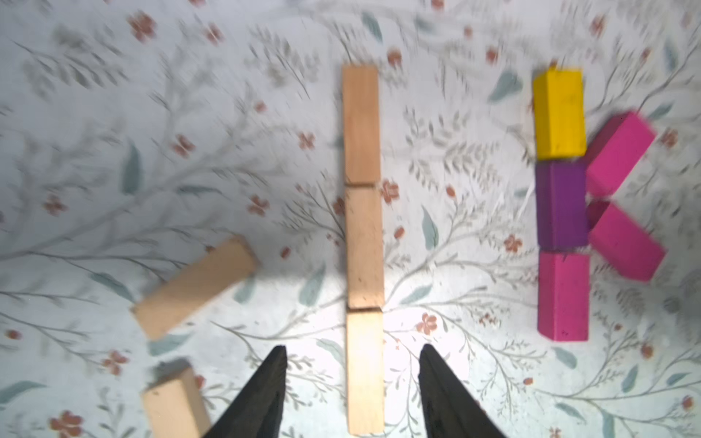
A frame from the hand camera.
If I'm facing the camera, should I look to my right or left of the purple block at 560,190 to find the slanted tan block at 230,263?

right

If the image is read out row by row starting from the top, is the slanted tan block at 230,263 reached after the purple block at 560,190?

yes

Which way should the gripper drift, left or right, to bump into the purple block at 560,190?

right

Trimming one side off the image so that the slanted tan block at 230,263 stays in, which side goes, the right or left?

right

